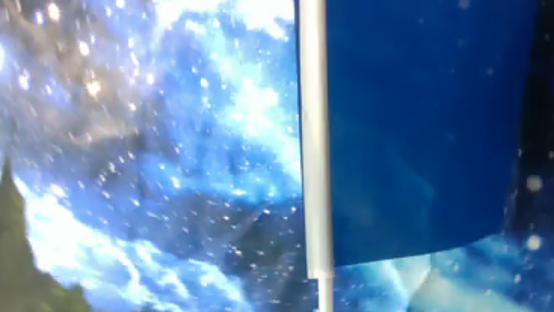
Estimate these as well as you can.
camera to point column 520, row 110 distance pls
[1] 15 inches [2] 22 inches [3] 8 inches [4] 11 inches
=> 1
Does the gap between the lens and point column 201, row 204 exceed 10 inches?
[1] Yes [2] No
=> 1
Give me the depth of point column 41, row 201.
[1] 42 inches [2] 10 inches [3] 20 inches
=> 3
I want to know how far point column 237, row 231 is from the camera.
[1] 8 inches [2] 5 inches [3] 19 inches [4] 12 inches
=> 3
how far away is point column 520, row 110 from point column 201, row 204
[1] 36 inches [2] 4 inches [3] 9 inches [4] 18 inches
=> 3
How far is point column 142, row 151 from me, looking through this camera?
[1] 47 inches [2] 75 inches [3] 19 inches [4] 30 inches
=> 3
What depth does the camera see point column 168, row 166 at?
[1] 37 inches [2] 19 inches
=> 2
